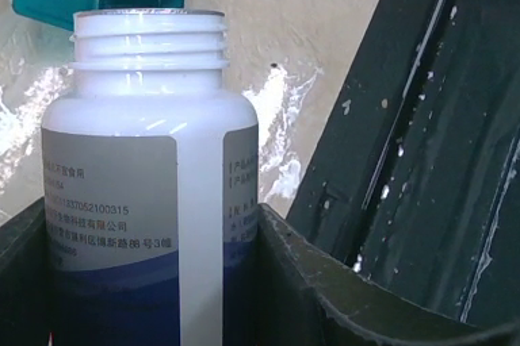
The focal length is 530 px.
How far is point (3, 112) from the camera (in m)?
0.246
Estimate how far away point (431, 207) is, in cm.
27.3
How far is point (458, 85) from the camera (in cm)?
29.0
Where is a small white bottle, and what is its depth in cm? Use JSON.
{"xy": [150, 147], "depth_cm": 10.1}
